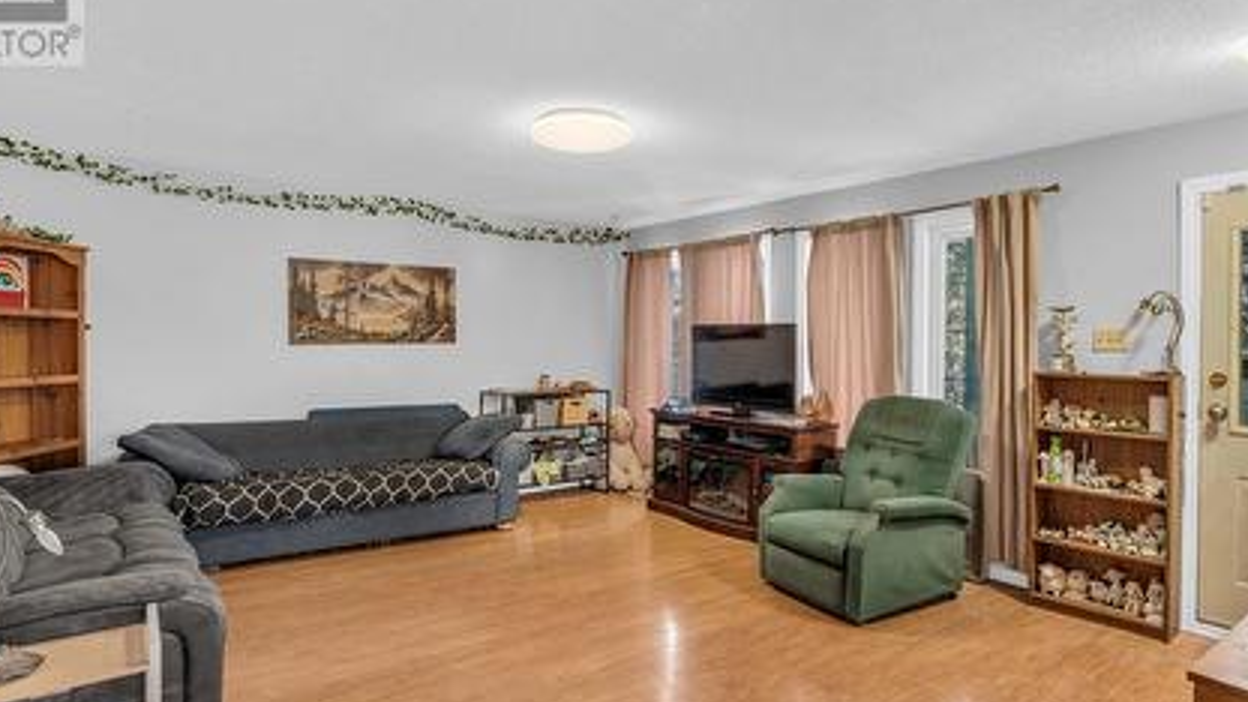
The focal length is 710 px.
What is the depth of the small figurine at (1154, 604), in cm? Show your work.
Edges: (1156, 580), (1151, 624)
True span ≈ 21.0 cm
Span in pixels = √((1156 - 1151)² + (624 - 580)²) = 44 px
Depth = focal length · true span / span in pixels = 710 · 21.0 / 44 = 338.9 cm
